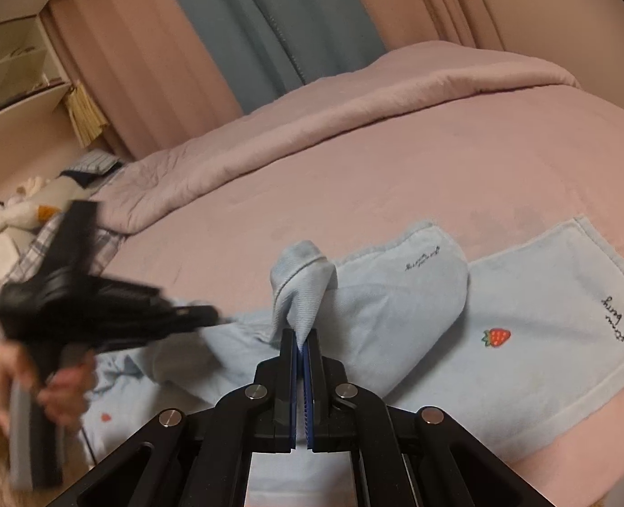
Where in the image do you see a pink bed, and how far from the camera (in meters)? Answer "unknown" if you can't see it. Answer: (435, 159), 0.365 m
